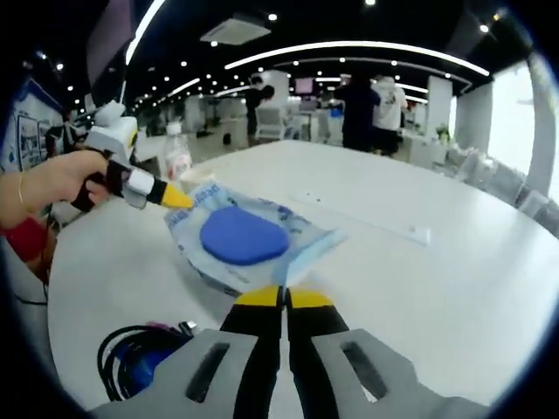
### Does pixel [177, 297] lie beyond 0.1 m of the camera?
Yep

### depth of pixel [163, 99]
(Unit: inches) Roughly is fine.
About 151 in.

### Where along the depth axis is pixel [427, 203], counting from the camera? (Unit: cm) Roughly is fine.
It's about 36 cm away.

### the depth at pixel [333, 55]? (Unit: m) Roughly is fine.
Close to 3.57 m.

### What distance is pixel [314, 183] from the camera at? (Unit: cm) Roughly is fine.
Close to 45 cm.

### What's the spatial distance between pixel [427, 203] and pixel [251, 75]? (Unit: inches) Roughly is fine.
Roughly 217 in.

